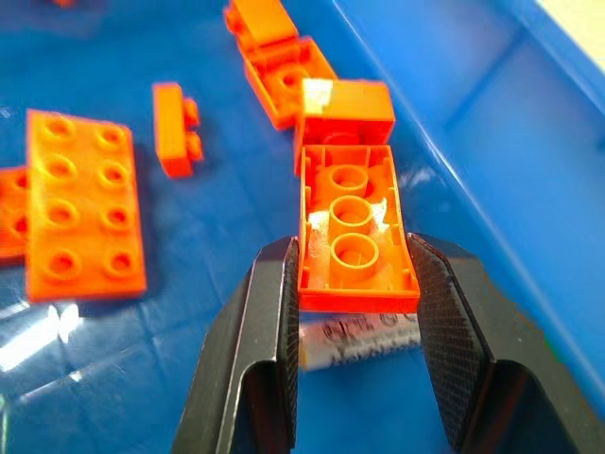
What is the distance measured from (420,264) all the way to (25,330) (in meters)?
0.12

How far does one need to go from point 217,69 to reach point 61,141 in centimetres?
7.1

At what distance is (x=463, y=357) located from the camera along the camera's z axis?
0.06m

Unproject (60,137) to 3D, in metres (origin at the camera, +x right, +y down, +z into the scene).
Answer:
(-0.074, -0.028, 0.115)

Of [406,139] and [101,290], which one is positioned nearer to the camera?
[101,290]

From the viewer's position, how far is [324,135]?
0.435 feet

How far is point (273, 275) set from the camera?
0.08 meters

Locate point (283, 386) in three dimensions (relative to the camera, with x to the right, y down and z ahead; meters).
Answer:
(-0.002, 0.026, 0.061)

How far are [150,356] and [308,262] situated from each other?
0.188 feet

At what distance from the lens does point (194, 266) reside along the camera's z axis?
12.3 centimetres

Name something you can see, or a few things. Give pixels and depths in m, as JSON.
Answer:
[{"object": "silver-grey battery", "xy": [360, 342], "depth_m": 0.112}, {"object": "orange block", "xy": [354, 242], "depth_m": 0.099}]

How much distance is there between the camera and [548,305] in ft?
0.39

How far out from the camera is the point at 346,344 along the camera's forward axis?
0.365 feet

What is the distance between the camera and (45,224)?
0.10 metres

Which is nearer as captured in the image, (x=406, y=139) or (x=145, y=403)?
(x=145, y=403)

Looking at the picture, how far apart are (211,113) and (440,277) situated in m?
0.11

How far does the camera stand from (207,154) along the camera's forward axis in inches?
5.51
